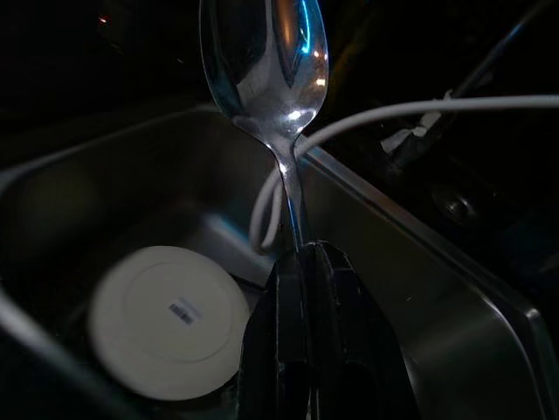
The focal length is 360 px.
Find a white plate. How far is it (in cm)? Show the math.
Location: (167, 318)
Edge pixels: (149, 398), (184, 248)
Span in pixels = √((184 - 149)² + (398 - 248)²) = 154 px
True span ≈ 20.0 cm
Distance from the camera = focal length × true span / span in pixels = 360 × 20.0 / 154 = 46.8 cm
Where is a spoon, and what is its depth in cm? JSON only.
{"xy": [266, 61], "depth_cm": 13.4}
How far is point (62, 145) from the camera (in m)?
0.319
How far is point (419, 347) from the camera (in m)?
0.467
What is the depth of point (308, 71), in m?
0.138
